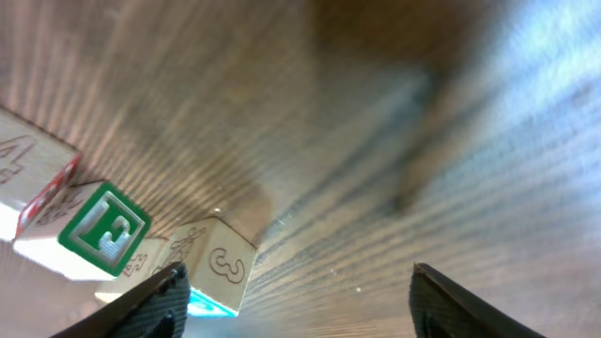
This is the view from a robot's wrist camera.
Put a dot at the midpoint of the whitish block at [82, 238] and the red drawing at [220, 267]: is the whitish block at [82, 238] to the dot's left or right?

Left.

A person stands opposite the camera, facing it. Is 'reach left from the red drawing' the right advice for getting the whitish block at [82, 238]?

No.

